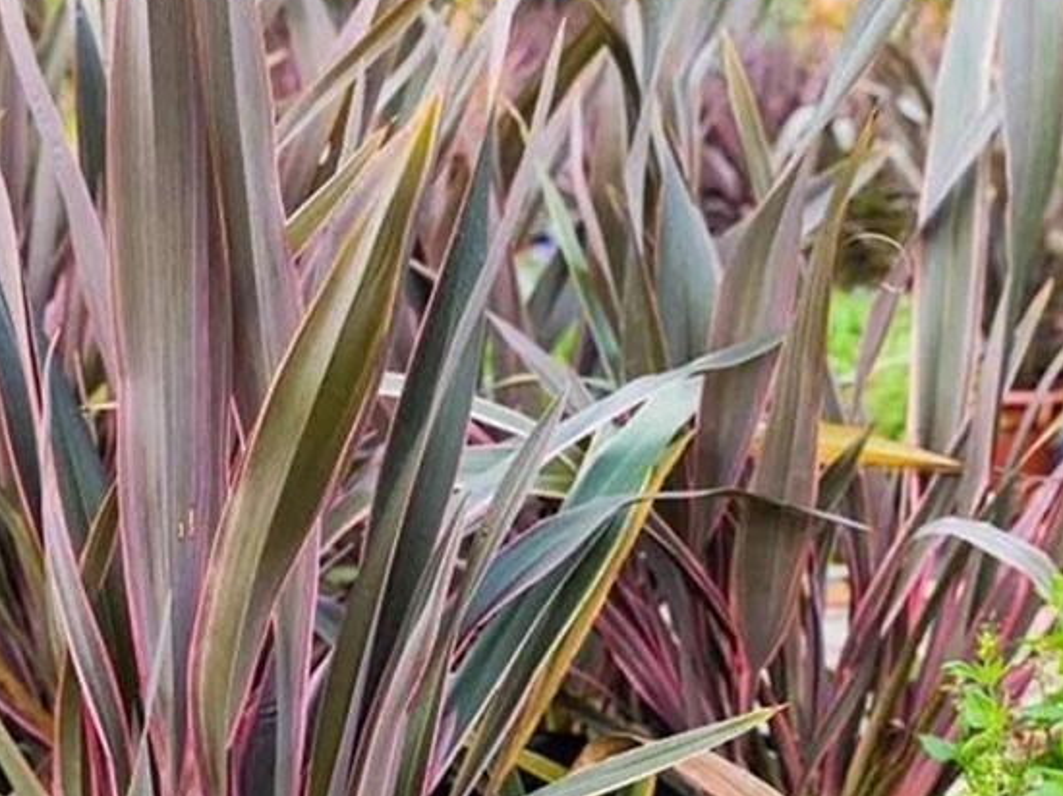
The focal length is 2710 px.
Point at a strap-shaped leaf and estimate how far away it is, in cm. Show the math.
Pixel: (304, 441)
Endpoints: (205, 754), (426, 111)
Size in pixels = √((426 − 205)² + (754 − 111)²) = 680 px
Actual size ≈ 35.5 cm
Distance from the camera = focal length × actual size / size in pixels = 2710 × 35.5 / 680 = 141.5 cm
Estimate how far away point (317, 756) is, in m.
1.606
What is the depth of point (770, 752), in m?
2.047
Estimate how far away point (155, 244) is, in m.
1.446
